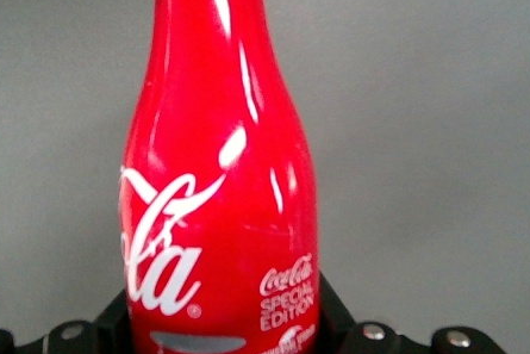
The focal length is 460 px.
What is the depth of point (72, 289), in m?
0.311
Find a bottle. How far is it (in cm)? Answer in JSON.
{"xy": [219, 244], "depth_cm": 10.4}
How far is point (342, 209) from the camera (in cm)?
34.0
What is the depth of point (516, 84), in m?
0.357
